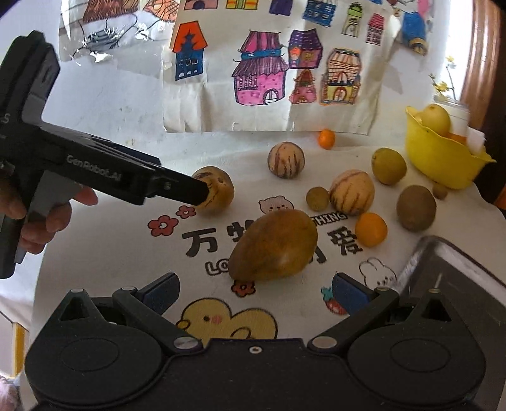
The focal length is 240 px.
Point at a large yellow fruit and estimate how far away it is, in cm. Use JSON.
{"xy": [276, 247], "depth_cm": 16.2}
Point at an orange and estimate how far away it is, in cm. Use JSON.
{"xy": [371, 230], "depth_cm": 21.2}
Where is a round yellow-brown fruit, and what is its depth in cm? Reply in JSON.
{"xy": [352, 190], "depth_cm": 23.5}
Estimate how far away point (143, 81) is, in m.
0.240
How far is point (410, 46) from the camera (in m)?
0.293
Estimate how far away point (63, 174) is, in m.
0.086
